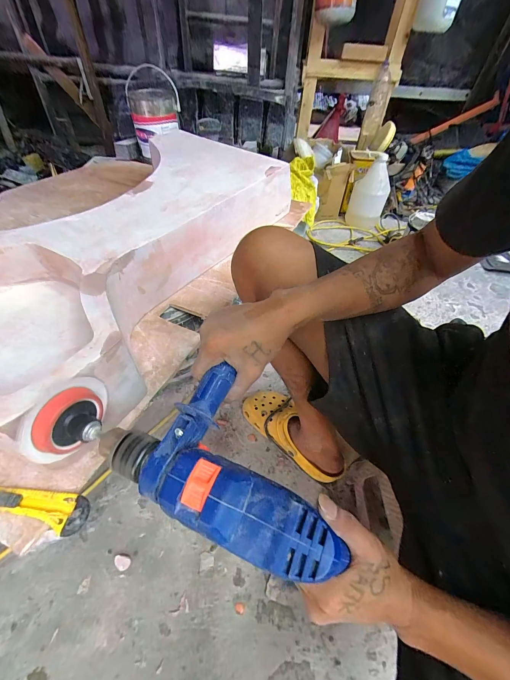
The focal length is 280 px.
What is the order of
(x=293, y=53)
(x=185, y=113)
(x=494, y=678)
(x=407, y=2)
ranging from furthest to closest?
(x=293, y=53), (x=407, y=2), (x=185, y=113), (x=494, y=678)

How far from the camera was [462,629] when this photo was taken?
0.236 metres

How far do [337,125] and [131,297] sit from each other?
6.522ft

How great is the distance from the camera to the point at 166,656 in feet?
1.479

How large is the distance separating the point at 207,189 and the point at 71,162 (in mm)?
1091

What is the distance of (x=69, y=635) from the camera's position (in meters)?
0.461

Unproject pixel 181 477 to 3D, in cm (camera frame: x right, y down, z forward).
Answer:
(-6.1, 11.4, 23.6)

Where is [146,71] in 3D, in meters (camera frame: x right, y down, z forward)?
(-0.384, -0.955, 1.013)

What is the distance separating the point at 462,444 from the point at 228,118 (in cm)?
136.7

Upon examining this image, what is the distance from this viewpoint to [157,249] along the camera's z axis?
48.7 cm

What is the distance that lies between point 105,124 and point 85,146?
1.178 feet

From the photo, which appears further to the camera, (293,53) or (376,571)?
(293,53)

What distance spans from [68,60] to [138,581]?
1.727 m

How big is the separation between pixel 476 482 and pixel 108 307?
481 millimetres

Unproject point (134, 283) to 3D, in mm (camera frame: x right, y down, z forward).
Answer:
(-203, -96, 482)

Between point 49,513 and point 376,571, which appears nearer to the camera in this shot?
point 376,571

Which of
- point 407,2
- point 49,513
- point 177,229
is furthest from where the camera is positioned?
point 407,2

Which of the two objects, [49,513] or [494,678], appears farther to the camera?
[49,513]

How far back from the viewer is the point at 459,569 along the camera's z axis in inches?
11.52

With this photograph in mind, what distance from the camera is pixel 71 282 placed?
18.95 inches

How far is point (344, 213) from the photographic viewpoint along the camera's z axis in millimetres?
1355

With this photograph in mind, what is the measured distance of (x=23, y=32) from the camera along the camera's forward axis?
106.2 centimetres

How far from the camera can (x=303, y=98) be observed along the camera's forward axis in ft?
4.446
